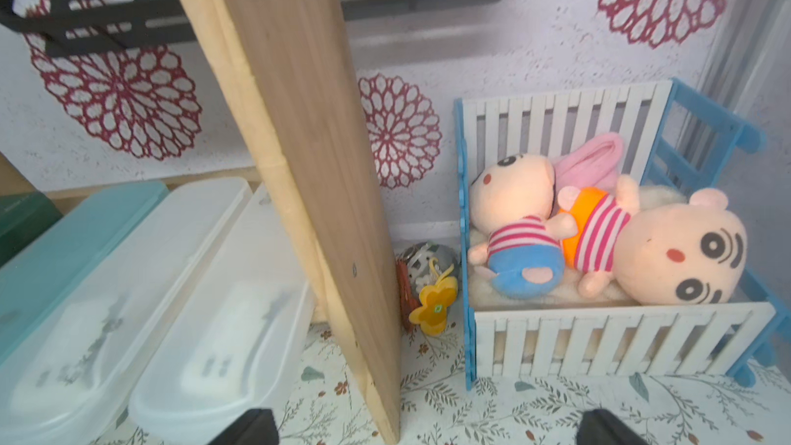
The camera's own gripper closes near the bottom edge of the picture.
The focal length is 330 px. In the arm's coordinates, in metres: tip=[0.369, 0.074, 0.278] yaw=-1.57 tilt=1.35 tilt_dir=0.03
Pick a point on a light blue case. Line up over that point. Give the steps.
Light blue case: at (54, 253)
Spot straight below the gripper: below the picture
Offset right in the picture ≈ -0.293 m
Offset up in the picture ≈ 0.144 m
Picture right, in the arm's axes = (cos(yaw), sin(yaw)) = (cos(-1.57), sin(-1.57)) = (0.001, -1.000)
Picture up, in the arm's axes = (-sin(yaw), cos(yaw)) = (1.000, 0.001)
Move = offset right · picture right + offset up · picture up = -0.293 · (0.001, -1.000) + 0.144 · (1.000, 0.001) = (0.144, 0.293) m
New position = tip + move = (0.369, 0.074) + (0.144, 0.293) = (0.513, 0.367) m
Length of the move = √(0.144² + 0.293²) = 0.326 m
Lined up already (within 0.02 m)? 0.326 ≥ 0.02, so no
